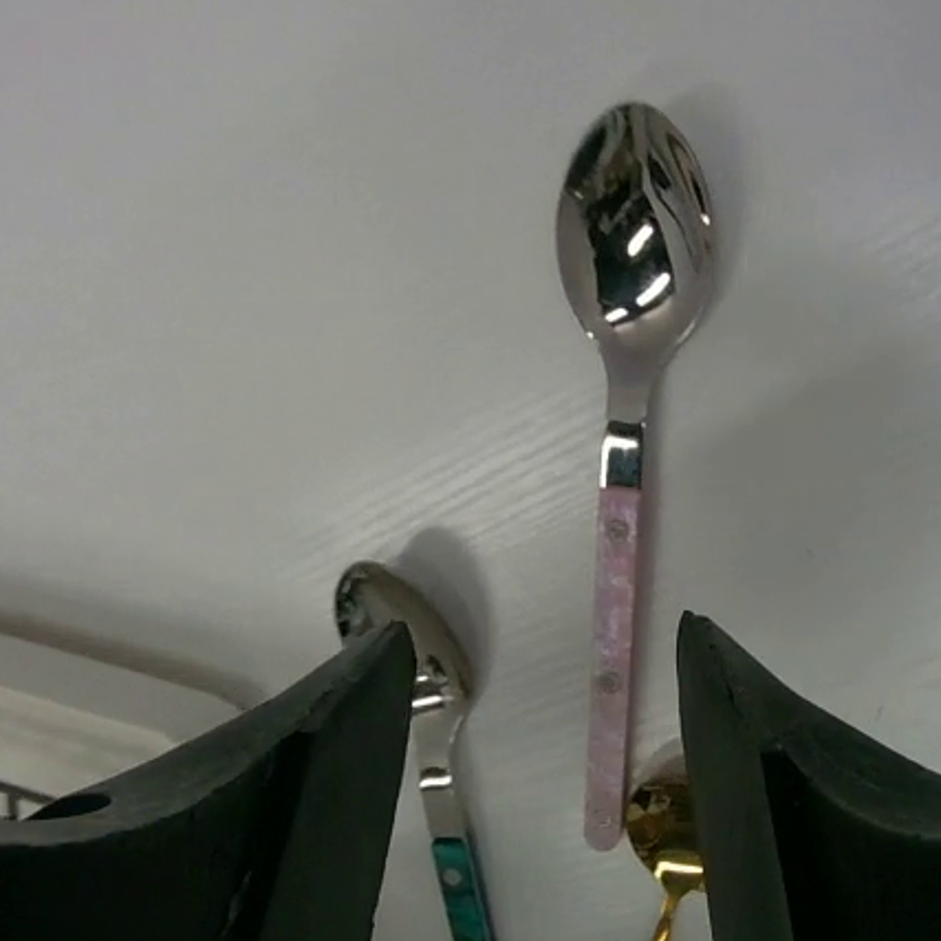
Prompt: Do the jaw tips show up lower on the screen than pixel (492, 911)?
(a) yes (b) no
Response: (b)

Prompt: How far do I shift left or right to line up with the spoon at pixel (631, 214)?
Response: 0.7 in right.

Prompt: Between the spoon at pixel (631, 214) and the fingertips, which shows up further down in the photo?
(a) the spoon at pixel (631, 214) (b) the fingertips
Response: (b)

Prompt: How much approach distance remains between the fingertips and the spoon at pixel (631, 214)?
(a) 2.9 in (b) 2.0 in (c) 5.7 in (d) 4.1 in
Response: (d)

